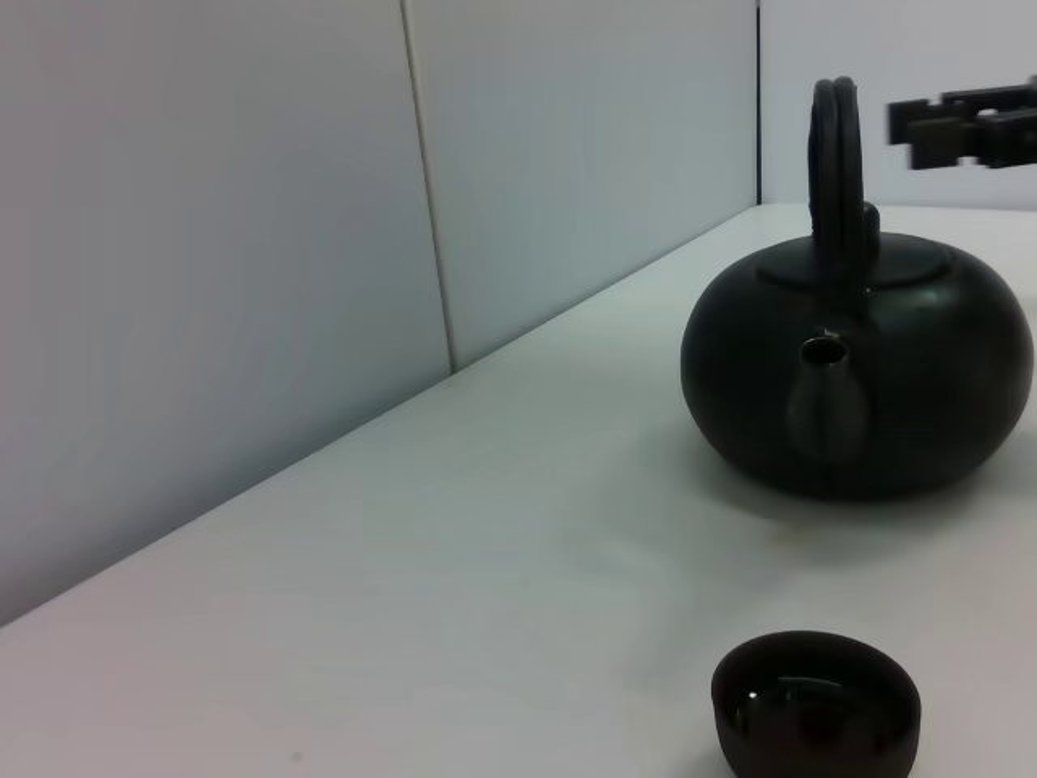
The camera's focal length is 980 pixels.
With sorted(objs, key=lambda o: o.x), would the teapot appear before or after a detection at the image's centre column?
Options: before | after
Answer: after
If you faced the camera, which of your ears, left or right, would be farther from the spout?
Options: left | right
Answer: right
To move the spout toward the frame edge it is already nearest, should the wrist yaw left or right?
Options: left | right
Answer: left
